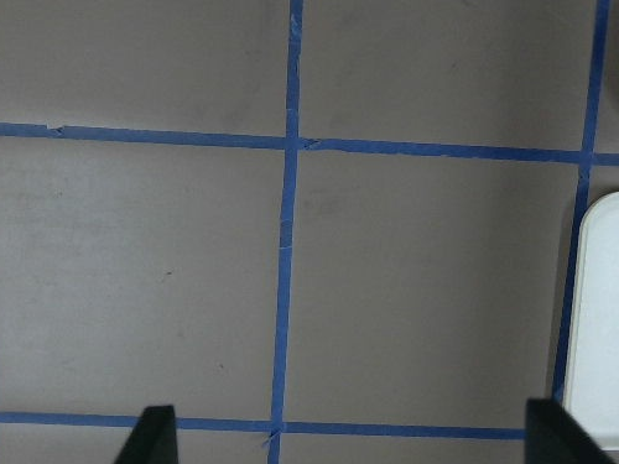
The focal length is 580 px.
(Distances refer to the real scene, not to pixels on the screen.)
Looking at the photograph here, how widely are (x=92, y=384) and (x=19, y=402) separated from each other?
64 millimetres

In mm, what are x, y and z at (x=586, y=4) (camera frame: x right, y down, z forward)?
(216, -178, 443)

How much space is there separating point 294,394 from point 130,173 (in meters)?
0.23

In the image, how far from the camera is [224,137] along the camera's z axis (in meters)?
0.45

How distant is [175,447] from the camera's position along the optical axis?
0.490 feet

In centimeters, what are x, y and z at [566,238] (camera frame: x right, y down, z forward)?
(21.2, 0.5, 47.8)

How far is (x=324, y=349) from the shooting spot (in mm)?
488

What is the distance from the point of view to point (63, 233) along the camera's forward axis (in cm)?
46.1

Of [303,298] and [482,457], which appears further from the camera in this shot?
[482,457]

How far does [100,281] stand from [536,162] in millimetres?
366

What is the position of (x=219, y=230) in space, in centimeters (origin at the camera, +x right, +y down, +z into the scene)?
(-7.3, -0.1, 46.6)

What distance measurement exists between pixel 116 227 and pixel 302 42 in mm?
208

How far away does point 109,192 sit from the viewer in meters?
0.46

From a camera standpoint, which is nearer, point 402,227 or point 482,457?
point 402,227

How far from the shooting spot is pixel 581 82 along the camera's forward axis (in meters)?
0.45

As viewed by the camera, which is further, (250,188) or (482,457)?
(482,457)

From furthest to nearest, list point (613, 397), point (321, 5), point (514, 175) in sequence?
1. point (613, 397)
2. point (514, 175)
3. point (321, 5)

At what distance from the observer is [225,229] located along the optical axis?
466 mm

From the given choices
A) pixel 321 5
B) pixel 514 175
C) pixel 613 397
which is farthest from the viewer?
pixel 613 397

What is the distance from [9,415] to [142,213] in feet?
0.68

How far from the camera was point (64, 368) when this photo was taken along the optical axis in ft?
1.58

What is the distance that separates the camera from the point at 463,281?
0.48 m

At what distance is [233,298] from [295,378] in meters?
0.09
